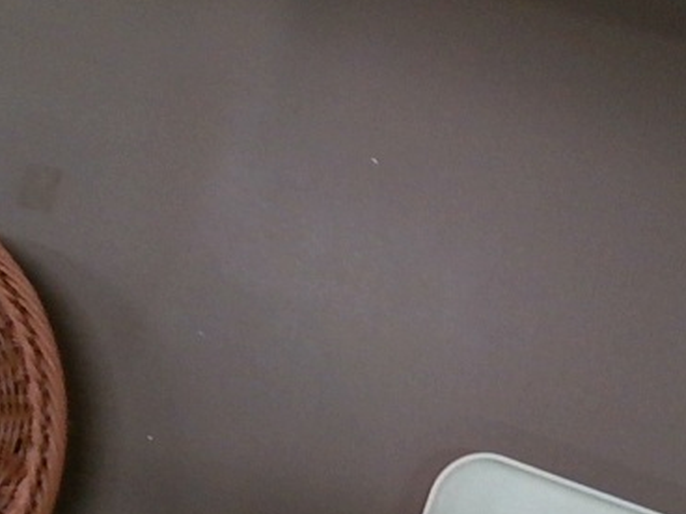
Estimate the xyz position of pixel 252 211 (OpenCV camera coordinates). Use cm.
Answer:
(-5.7, -2.8, 46.3)

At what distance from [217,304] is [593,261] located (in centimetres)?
23.6

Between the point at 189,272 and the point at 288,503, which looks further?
the point at 189,272

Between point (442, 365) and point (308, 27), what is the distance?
9.24 inches

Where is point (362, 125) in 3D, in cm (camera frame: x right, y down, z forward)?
(1.2, -8.3, 47.0)

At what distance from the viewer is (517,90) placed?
0.47 meters

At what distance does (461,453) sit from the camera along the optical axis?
1.411ft

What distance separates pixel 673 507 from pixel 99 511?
0.35m

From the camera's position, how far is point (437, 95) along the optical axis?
0.47 meters

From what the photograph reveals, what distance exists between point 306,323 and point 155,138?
0.15 metres

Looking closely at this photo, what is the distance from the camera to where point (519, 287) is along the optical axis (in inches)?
17.61

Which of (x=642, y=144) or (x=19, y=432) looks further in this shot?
(x=642, y=144)

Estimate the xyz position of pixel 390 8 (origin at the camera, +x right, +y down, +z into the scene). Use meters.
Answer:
(0.031, -0.160, 0.483)

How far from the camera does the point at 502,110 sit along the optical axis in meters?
0.47

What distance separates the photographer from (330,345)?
44.5cm

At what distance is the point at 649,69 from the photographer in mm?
469

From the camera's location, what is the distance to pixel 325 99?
1.555 feet

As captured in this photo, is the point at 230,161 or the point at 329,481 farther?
the point at 230,161

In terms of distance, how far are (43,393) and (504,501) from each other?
10.71 inches

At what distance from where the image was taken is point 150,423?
1.445 feet

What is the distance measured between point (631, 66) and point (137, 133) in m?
0.32
